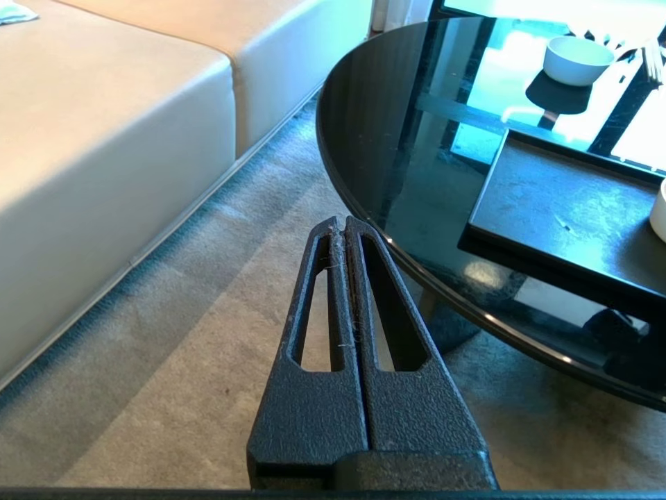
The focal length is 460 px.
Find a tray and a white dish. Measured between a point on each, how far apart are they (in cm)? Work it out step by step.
Tray: at (557, 224), depth ≈ 55.9 cm
White dish: at (578, 57), depth ≈ 85.8 cm
Gap across the image ≈ 40.2 cm
Depth gap = 85.8 - 55.9 = 29.9 cm
Straight-line distance = sqrt(gap across the image^2 + depth gap^2) = sqrt(40.2^2 + 29.9^2) = 50.1 cm
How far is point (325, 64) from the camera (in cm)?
137.9
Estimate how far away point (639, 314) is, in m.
0.48
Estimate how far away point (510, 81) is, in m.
0.83
